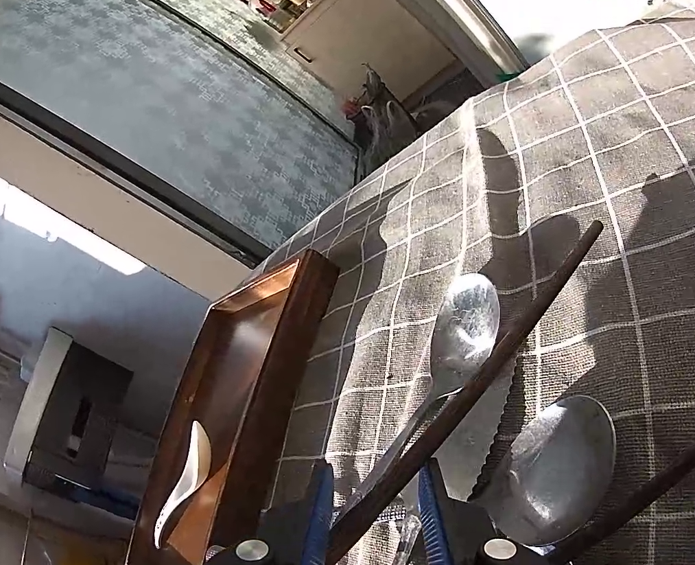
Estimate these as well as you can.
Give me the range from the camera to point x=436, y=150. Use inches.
Roughly 11.7 inches.
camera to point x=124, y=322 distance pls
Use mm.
It's 846 millimetres away.
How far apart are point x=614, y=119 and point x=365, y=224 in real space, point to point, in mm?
My estimate is 185 millimetres.
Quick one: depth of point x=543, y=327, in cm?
Around 15.1 centimetres.
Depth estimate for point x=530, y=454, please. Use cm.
Looks like 11.8 centimetres.
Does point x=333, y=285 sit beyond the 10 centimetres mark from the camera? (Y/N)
Y.
